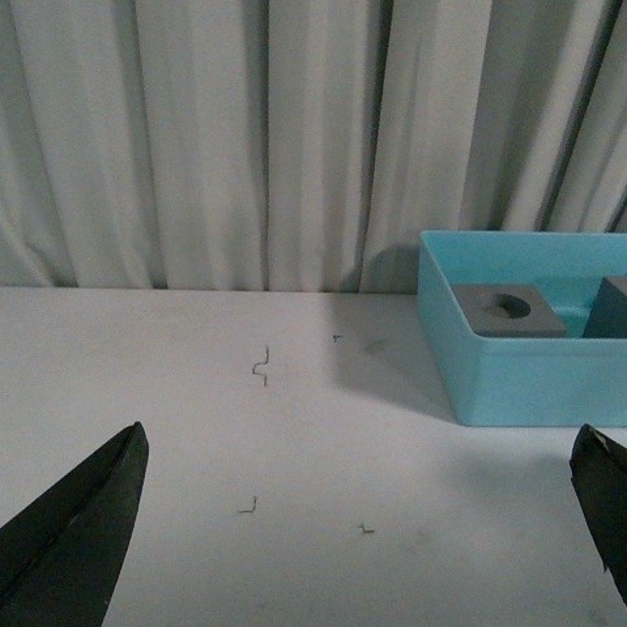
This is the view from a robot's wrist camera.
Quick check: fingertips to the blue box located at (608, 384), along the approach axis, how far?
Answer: Approximately 282 mm
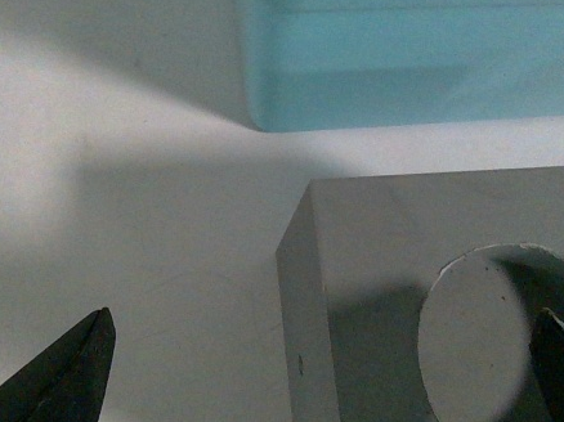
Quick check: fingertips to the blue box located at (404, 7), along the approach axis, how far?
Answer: Approximately 57 mm
